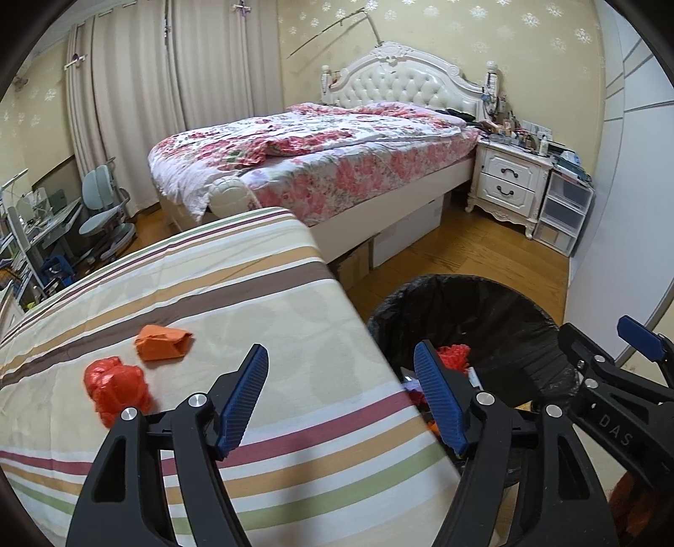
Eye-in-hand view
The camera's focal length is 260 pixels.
<question>Guess how far the spot at pixel (301, 358) is from the lens. Answer in a sentence.</question>
<answer>It's about 174 millimeters away.</answer>
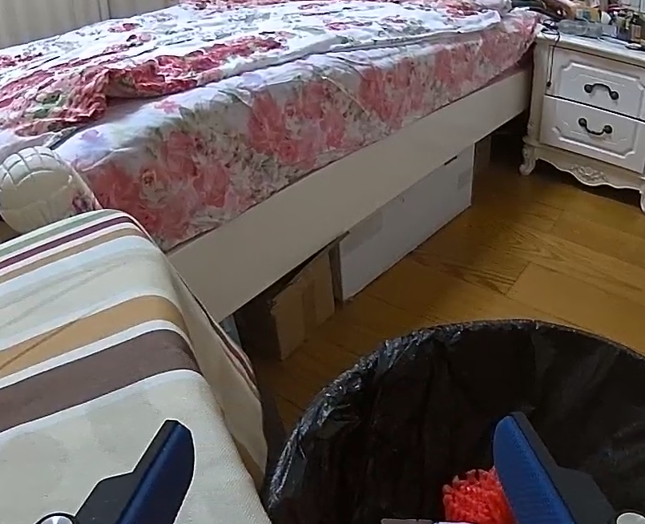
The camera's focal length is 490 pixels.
<question>Guess how far the spot at pixel (356, 381) is from the lens. Answer in a sentence.</question>
<answer>It's about 280 millimeters away.</answer>
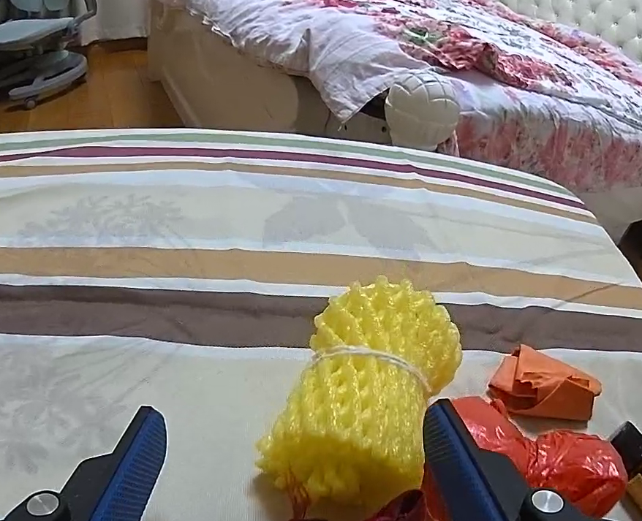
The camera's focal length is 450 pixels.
<question>Guess how far the spot at pixel (408, 367) is from the lens. Answer in a sentence.</question>
<answer>It's about 134 millimeters away.</answer>
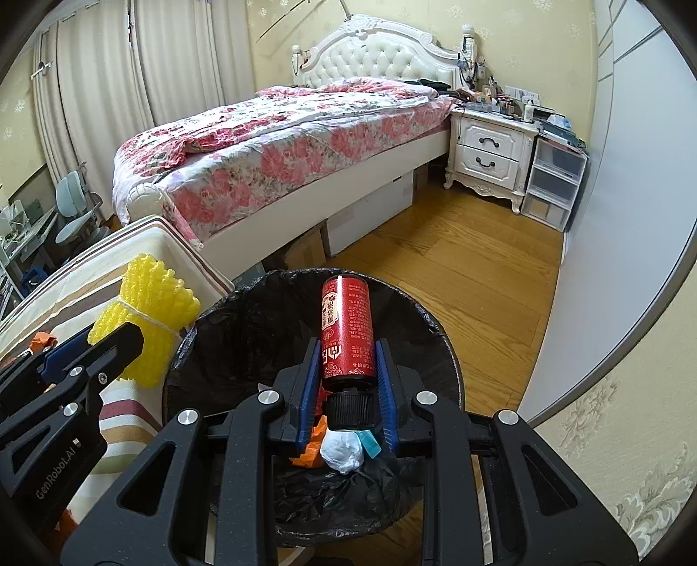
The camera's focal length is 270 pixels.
<question>Guess how far the spot at pixel (436, 274) is from the lens. Answer in a sentence.</question>
<answer>It's about 1092 millimeters away.</answer>
